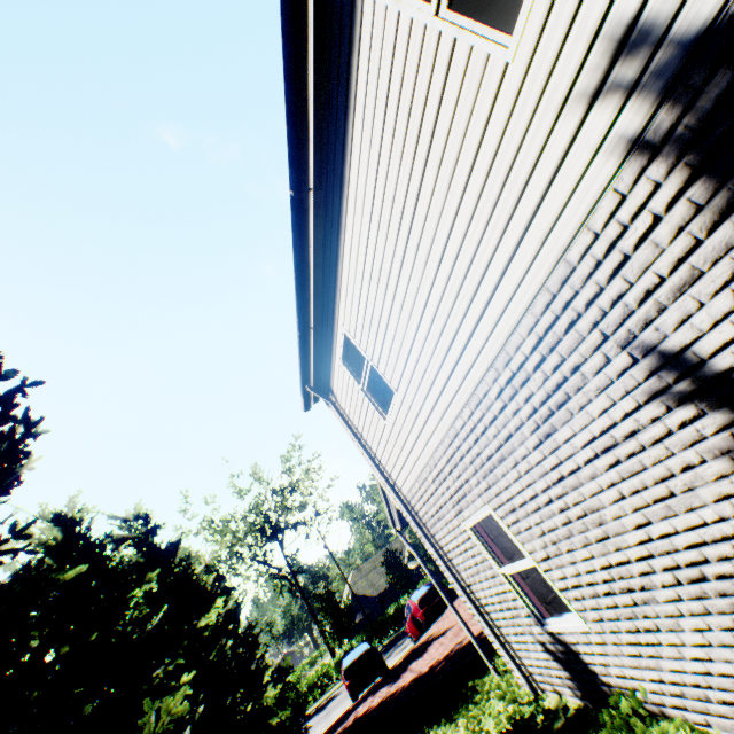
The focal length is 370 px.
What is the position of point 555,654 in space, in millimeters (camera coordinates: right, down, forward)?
(2476, 3770, 4816)

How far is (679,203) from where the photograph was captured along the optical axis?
6.42 ft

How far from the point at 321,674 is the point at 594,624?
40.0 m

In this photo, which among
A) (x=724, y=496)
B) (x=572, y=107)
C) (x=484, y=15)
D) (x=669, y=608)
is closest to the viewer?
(x=572, y=107)

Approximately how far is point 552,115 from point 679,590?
3.63 metres

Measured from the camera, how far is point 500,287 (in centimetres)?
315

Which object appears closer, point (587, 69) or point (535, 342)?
point (587, 69)

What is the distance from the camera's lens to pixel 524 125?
245cm

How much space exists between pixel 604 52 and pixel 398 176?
1949 mm

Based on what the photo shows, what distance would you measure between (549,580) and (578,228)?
3911mm

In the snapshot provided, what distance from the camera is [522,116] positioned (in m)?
2.44

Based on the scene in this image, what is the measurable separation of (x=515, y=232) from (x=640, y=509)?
239 cm

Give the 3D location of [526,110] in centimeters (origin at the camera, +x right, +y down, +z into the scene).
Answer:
(105, -168, 240)

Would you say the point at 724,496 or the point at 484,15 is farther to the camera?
the point at 484,15

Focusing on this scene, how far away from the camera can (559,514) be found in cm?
369

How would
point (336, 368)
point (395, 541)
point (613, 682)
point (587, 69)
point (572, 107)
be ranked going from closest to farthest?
point (587, 69) → point (572, 107) → point (613, 682) → point (336, 368) → point (395, 541)

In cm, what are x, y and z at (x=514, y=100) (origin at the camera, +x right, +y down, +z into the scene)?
(98, -177, 244)

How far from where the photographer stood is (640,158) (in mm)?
2016

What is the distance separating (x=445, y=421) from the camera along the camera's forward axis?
4.75m

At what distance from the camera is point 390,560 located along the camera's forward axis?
3772cm

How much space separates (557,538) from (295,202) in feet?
16.6

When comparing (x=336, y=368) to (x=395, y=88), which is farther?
(x=336, y=368)

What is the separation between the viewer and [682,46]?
5.64 ft
